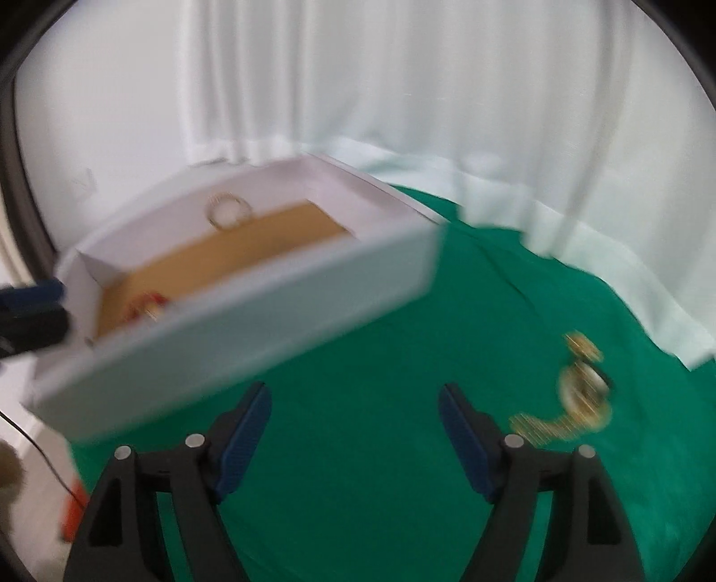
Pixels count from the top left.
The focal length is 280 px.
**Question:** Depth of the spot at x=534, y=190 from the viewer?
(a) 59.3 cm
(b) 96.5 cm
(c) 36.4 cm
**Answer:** c

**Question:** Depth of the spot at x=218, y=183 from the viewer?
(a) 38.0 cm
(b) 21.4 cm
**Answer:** a

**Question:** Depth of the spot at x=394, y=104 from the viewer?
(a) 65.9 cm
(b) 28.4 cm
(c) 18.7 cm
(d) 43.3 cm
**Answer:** d

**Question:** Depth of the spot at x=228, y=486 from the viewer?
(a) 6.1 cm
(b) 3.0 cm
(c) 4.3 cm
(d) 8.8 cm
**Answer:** a

